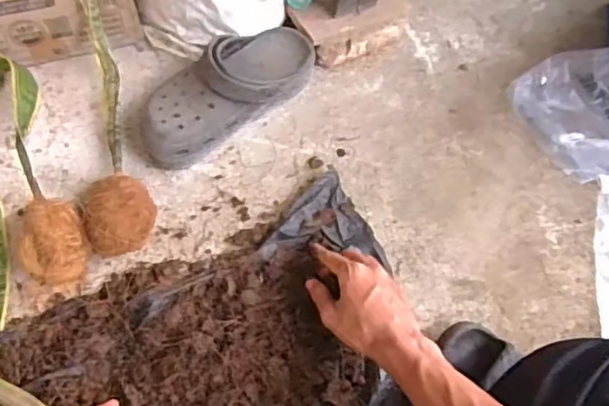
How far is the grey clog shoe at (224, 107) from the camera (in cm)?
71.9
